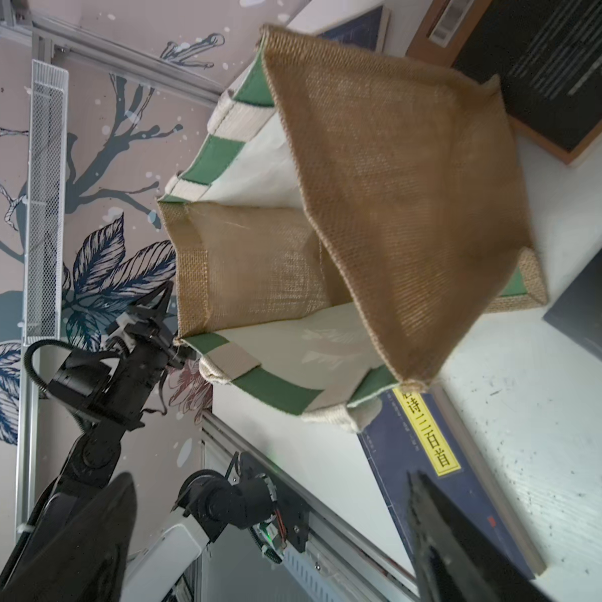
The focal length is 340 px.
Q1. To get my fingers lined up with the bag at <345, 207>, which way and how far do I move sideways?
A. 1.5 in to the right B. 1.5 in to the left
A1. A. 1.5 in to the right

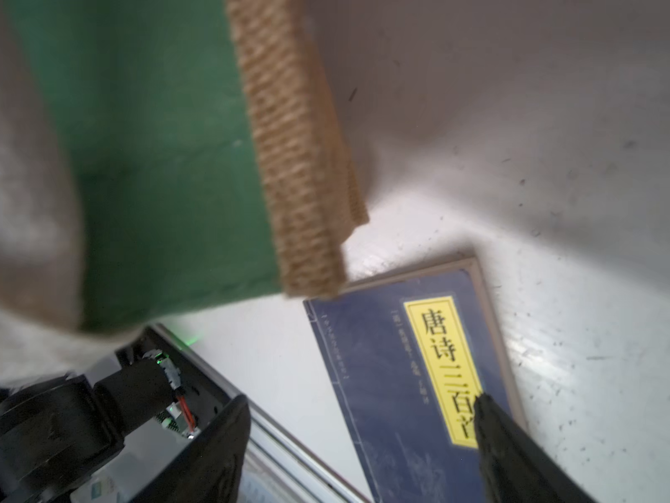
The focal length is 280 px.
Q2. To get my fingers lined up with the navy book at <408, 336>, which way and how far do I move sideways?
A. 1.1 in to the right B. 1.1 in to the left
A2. A. 1.1 in to the right

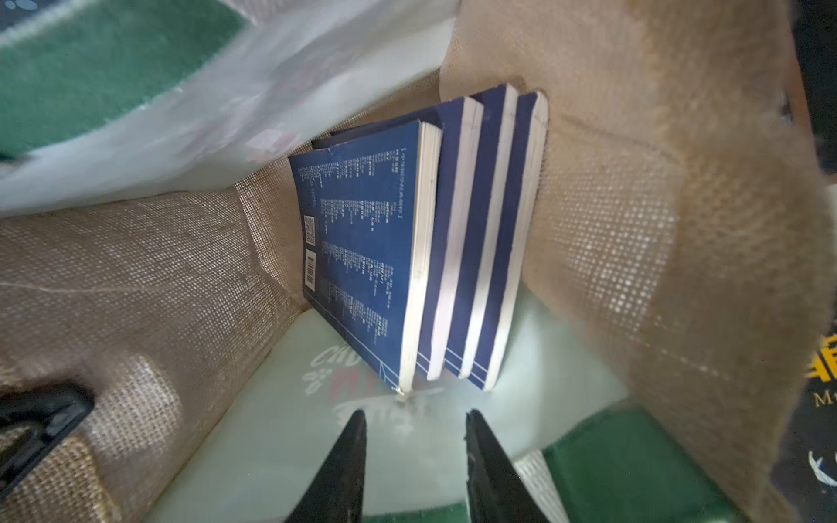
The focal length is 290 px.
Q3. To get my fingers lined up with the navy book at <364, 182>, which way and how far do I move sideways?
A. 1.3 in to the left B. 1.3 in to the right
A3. A. 1.3 in to the left

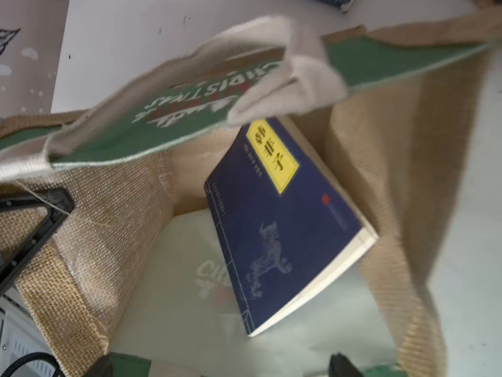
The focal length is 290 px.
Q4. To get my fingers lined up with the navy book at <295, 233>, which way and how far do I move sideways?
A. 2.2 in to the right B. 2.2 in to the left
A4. A. 2.2 in to the right

